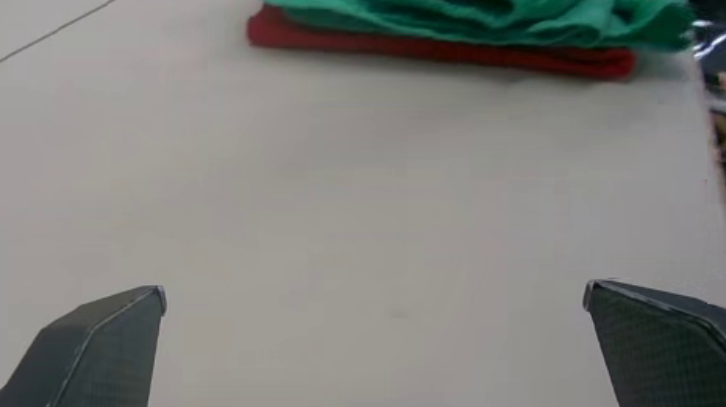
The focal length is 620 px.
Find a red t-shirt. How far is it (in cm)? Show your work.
Position in the image: (433, 44)
Opposite edges: (248, 24), (630, 70)
Size in pixels = sqrt((630 - 248)^2 + (70 - 24)^2) = 385 px
Physical size: about 23.0 cm
Distance from the camera = focal length * physical size / size in pixels = 620 * 23.0 / 385 = 37.0 cm
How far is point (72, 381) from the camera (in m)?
0.065
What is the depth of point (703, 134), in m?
0.306
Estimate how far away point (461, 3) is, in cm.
34.8
